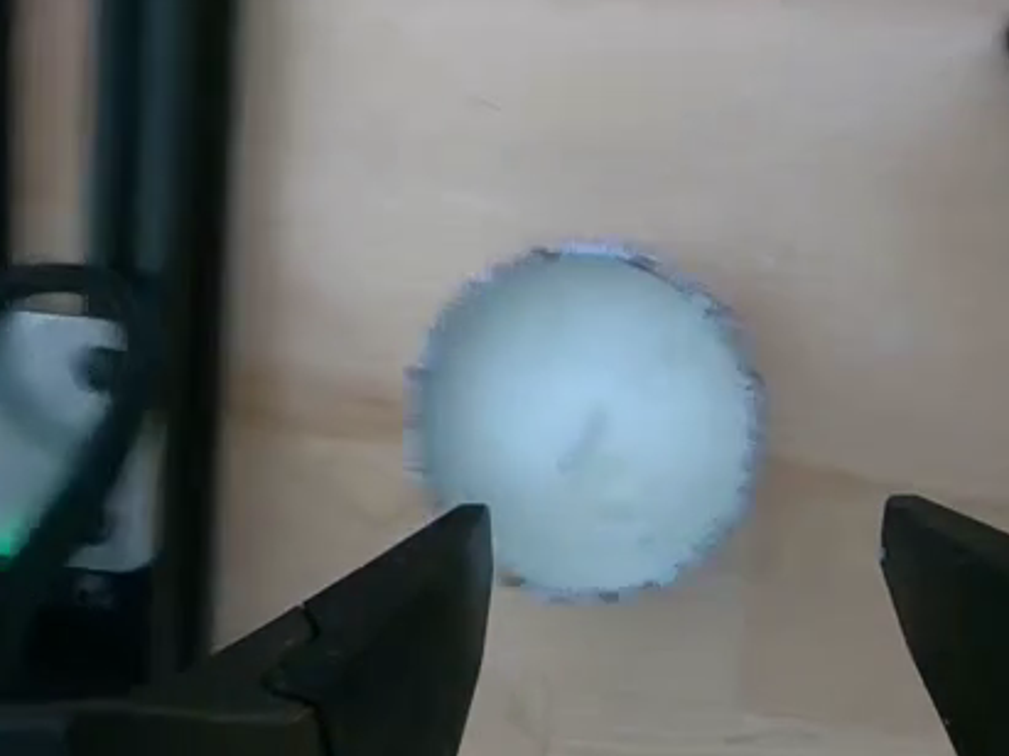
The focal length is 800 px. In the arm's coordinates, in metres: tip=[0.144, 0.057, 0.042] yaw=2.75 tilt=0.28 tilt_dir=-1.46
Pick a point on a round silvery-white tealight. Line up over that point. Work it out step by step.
Round silvery-white tealight: at (587, 418)
Where the gripper would land: (684, 494)
Error right in the picture ≈ -0.017 m
Error up in the picture ≈ 0.012 m
Picture right, in the arm's axes = (cos(yaw), sin(yaw)) = (cos(2.75), sin(2.75)) = (-0.924, 0.382)
Picture up, in the arm's axes = (-sin(yaw), cos(yaw)) = (-0.382, -0.924)
Move = error right × picture right + error up × picture up = -0.017 × (-0.924, 0.382) + 0.012 × (-0.382, -0.924) = (0.011, -0.018) m
Target = tip + move = (0.144, 0.057) + (0.011, -0.018) = (0.155, 0.039) m
Distance to move = √(0.011² + (-0.018)²) = 0.021 m
Lined up to begin with (within 0.02 m)? 0.021 ≥ 0.02, so no
